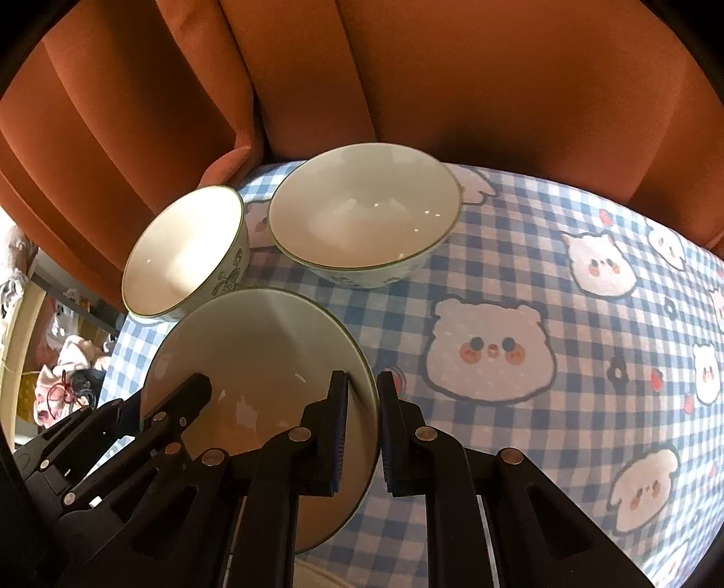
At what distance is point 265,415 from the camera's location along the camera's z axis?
139mm

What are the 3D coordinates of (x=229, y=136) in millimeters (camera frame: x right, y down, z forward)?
(-202, -269, 336)

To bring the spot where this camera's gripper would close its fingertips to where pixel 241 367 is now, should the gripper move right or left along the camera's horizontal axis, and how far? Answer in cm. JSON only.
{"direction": "left", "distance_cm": 6.5}

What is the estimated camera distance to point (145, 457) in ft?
0.237

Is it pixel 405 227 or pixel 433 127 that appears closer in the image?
pixel 405 227

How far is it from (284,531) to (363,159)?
225 mm

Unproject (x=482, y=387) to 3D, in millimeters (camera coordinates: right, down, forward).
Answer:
(83, 53, 172)

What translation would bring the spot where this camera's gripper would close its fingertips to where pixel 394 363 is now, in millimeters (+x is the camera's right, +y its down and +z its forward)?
(23, 0, 59)

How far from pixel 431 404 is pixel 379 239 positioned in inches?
4.88

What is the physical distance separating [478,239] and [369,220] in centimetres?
9.8

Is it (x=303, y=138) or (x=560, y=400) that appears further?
(x=303, y=138)

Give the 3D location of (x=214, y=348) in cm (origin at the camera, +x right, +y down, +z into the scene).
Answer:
(-7.8, 2.1, 13.4)

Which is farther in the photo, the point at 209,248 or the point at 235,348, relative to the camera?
the point at 209,248

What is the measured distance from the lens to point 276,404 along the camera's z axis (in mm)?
139

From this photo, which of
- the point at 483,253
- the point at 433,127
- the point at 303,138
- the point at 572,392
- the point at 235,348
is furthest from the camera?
the point at 303,138

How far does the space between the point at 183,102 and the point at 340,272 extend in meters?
0.362

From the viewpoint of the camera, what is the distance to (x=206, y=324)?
12.9 centimetres

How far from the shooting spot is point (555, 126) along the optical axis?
0.607 ft

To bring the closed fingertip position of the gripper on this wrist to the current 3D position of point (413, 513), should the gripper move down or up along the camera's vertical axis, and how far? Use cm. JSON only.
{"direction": "down", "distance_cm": 9.3}

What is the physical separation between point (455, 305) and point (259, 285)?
16.4cm

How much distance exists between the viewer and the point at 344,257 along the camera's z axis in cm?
20.1

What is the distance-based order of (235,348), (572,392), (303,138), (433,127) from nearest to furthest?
1. (235,348)
2. (572,392)
3. (433,127)
4. (303,138)

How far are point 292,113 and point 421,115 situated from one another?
0.133 meters

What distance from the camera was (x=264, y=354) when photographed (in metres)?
0.137

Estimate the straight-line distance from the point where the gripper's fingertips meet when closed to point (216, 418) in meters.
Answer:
0.084

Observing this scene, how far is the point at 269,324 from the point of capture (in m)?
0.131

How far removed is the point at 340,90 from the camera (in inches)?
8.05
